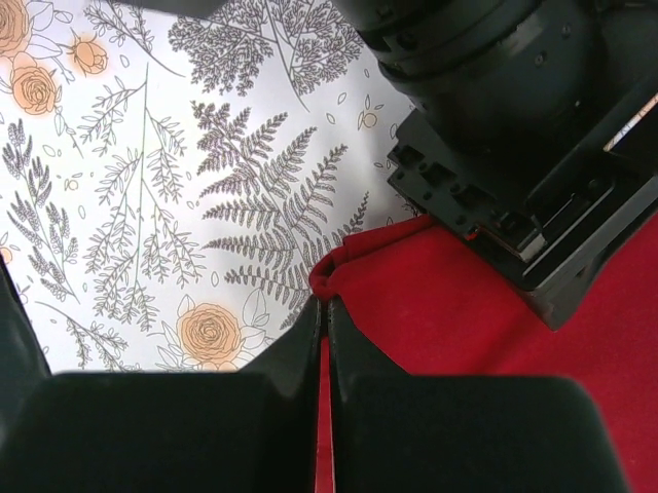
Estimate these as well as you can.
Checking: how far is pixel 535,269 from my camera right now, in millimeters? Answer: 125
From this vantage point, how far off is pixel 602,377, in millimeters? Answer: 207
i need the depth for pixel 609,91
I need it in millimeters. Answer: 114
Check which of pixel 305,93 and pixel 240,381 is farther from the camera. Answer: pixel 305,93
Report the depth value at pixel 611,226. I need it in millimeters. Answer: 121
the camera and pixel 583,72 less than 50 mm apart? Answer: no
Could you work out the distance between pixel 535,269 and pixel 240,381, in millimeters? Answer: 116
